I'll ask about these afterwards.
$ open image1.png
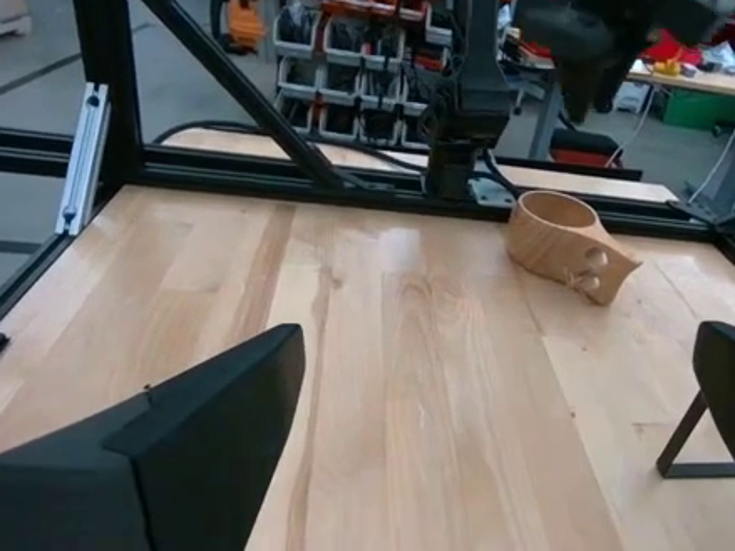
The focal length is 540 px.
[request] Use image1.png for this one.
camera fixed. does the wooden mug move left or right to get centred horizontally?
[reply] left
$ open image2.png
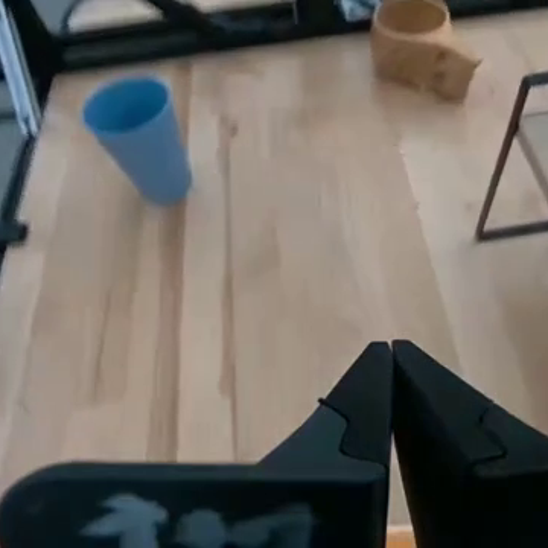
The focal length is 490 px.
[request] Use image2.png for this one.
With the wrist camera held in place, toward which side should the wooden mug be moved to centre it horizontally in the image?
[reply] left
